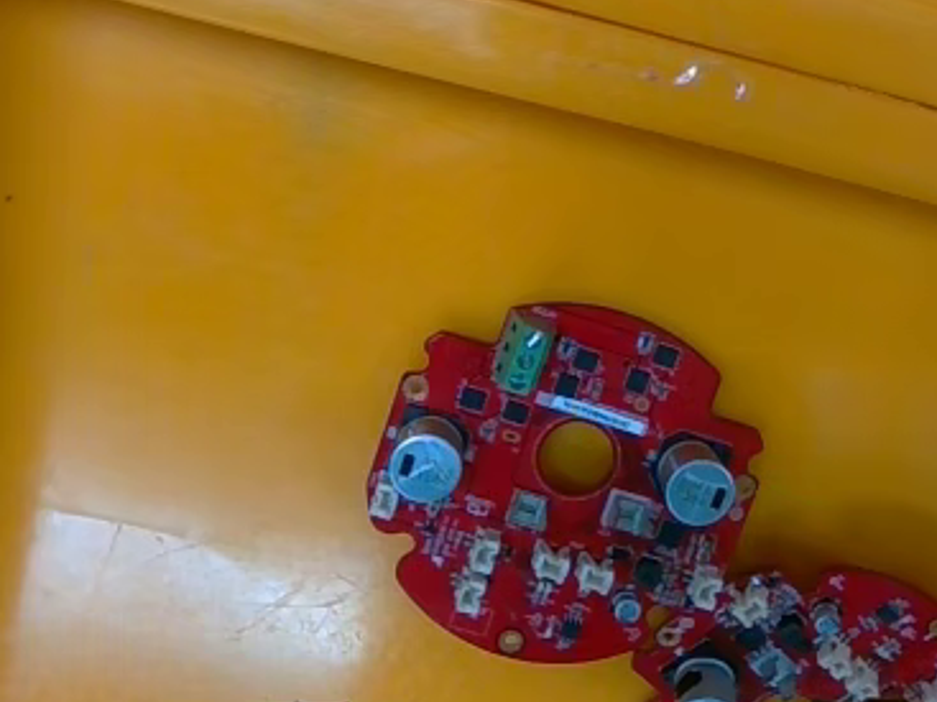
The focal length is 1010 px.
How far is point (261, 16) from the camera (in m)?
0.16
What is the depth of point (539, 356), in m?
0.24
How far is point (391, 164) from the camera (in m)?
0.23
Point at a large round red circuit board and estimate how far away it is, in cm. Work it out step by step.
Position in the image: (499, 555)
Edge pixels: (386, 424), (737, 541)
Apparent size = sqrt((737 - 386)^2 + (541 - 424)^2) = 370 px
Physical size ≈ 9.2 cm
Distance from the camera = focal length * physical size / apparent size = 1010 * 9.2 / 370 = 25.1 cm
